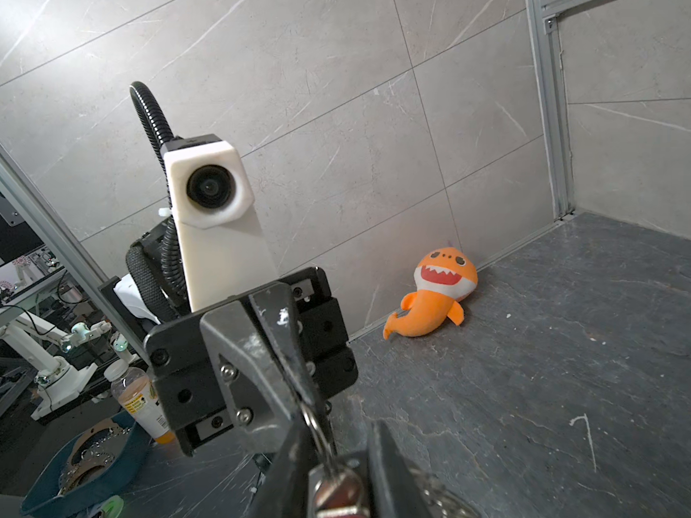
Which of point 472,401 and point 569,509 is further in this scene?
point 472,401

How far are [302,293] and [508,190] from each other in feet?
2.506

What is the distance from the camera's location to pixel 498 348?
572 millimetres

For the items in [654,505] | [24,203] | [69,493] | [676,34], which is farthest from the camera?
[69,493]

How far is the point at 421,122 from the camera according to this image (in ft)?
2.291

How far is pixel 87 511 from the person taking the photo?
0.641 metres

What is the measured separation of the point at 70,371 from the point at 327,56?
123.9 cm

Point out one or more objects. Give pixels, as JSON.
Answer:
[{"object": "keyring", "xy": [312, 418]}]

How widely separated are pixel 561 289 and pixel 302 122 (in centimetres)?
58.1

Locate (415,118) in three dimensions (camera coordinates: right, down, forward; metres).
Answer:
(0.147, -0.284, 0.692)

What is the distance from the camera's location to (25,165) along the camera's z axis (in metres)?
0.550

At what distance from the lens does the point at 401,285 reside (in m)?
0.822

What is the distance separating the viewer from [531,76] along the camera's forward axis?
0.723 meters

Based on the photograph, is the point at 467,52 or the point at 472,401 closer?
the point at 472,401

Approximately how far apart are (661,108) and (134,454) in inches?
45.52

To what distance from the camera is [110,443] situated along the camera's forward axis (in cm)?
70.5

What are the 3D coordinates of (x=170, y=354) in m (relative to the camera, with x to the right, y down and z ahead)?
(-0.086, 0.043, 0.158)

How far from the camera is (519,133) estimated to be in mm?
763
